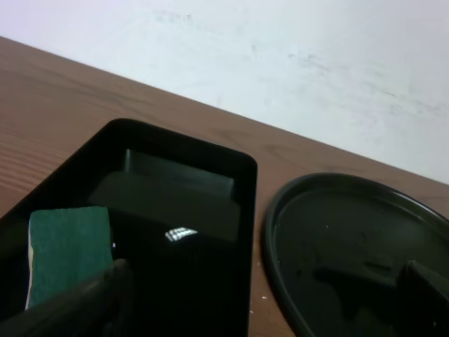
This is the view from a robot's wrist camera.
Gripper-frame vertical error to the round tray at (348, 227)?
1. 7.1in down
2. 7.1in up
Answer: 1. 7.1in down
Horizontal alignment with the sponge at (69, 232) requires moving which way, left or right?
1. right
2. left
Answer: 2. left
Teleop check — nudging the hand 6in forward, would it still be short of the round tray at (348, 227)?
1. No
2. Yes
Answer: 2. Yes
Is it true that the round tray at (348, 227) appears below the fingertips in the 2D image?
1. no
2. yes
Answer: 1. no
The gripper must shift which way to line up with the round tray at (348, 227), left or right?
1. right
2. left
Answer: 1. right
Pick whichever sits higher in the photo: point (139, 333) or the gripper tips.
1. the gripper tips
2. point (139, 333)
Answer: 1. the gripper tips
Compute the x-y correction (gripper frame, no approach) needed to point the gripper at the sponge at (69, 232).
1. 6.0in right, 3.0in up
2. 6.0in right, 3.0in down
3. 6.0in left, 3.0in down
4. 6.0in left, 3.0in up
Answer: 3. 6.0in left, 3.0in down
